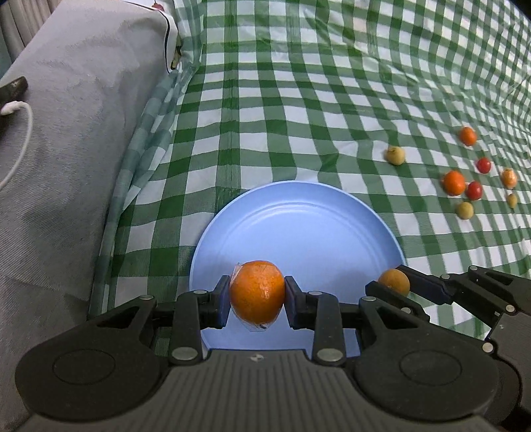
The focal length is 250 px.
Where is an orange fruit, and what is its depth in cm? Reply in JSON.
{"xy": [257, 291], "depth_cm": 12.8}
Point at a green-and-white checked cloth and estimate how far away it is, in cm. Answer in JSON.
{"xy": [297, 89], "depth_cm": 34.6}
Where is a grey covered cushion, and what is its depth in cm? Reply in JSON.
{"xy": [93, 66], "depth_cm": 16.6}
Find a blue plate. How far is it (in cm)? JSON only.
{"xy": [318, 233], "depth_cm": 23.2}
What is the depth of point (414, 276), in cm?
16.2
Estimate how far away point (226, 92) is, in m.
0.332
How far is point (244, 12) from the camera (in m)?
0.334
